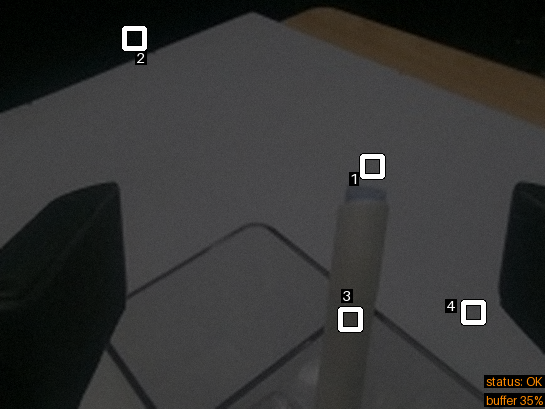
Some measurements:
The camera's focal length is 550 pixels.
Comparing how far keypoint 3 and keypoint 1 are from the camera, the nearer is keypoint 3.
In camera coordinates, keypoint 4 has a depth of 27 centimeters.
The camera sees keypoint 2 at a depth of 66 centimeters.
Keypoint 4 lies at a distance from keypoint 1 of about 13 centimeters.
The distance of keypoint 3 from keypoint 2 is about 60 centimeters.
